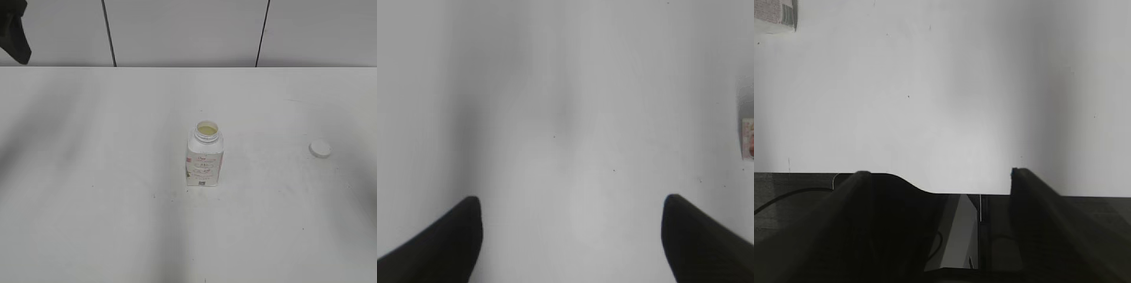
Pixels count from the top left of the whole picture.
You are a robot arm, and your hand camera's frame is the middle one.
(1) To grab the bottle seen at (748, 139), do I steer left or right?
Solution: Right!
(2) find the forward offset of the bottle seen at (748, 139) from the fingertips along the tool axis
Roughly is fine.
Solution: Approx. 9 inches.
